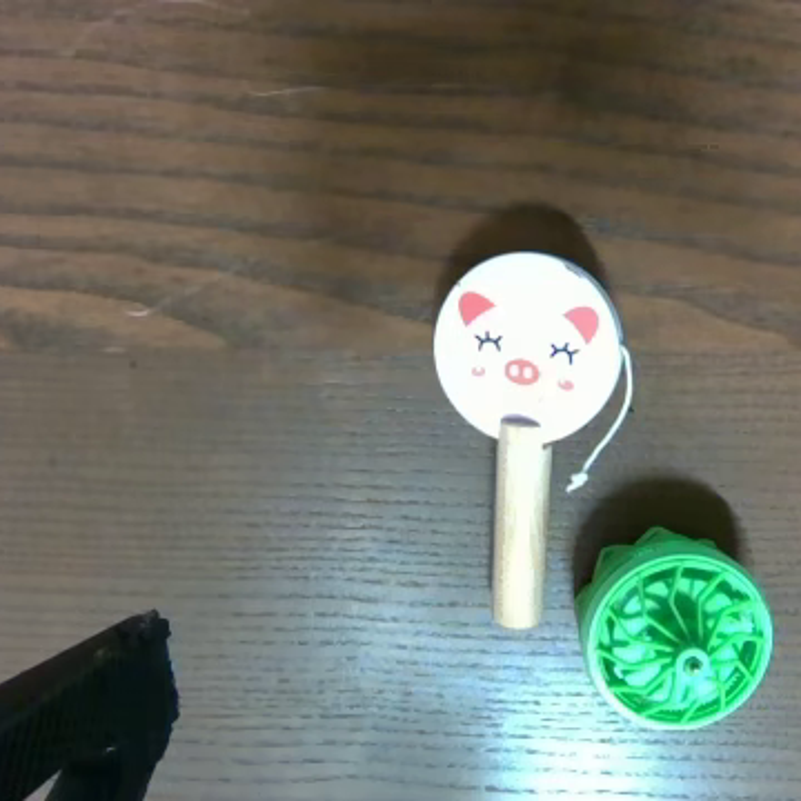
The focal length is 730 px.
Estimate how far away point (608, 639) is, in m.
0.191
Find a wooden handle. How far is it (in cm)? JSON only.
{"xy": [526, 455], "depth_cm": 19.1}
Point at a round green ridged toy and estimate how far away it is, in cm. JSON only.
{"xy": [673, 612], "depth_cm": 19.1}
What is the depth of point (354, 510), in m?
0.212
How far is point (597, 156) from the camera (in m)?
0.200
